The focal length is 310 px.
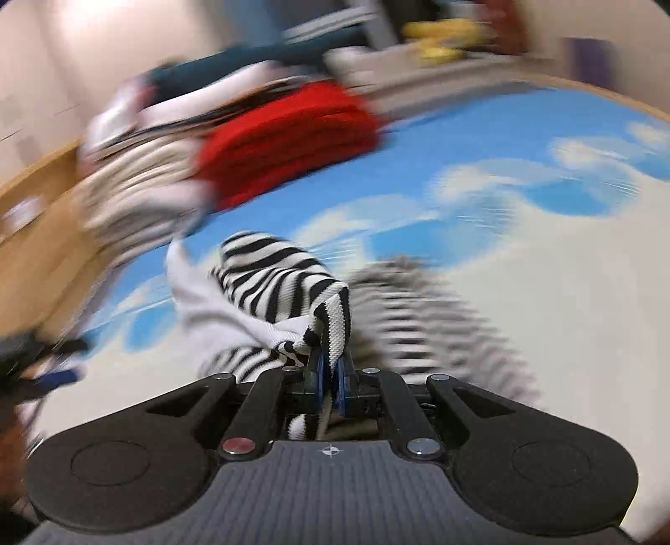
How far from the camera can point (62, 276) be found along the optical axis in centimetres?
88.3

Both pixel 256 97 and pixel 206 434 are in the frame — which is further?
pixel 256 97

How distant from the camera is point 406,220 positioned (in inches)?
21.19

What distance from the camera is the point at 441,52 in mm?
1068

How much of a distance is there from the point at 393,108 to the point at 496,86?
0.49 metres

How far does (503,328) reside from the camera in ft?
0.98

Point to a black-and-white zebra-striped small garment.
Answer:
(284, 289)

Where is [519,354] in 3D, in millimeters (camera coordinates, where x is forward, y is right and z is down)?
(265, 185, 72)

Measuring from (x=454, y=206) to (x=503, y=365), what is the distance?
0.34m

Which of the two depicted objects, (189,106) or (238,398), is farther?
(189,106)

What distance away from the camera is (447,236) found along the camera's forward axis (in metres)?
0.46

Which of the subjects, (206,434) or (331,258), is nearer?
(206,434)

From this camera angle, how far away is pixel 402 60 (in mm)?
1212

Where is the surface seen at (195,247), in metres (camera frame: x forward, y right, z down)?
(0.882, -0.412, -0.102)

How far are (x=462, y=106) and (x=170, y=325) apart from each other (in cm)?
117.8

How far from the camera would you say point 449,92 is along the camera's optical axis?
3.782ft

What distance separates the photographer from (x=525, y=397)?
23.1cm

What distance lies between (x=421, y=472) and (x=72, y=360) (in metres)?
1.06
